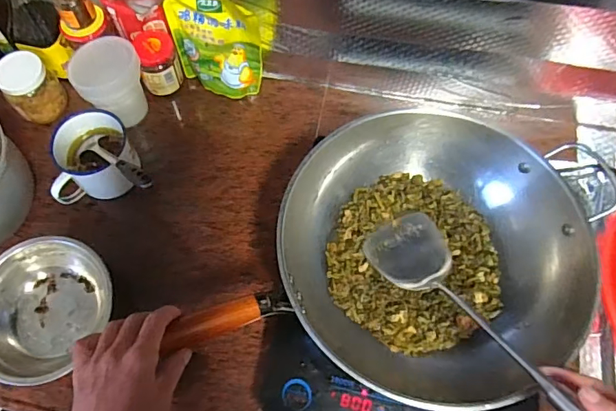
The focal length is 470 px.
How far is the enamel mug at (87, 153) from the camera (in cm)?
70.3
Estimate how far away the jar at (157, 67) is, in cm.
76.3
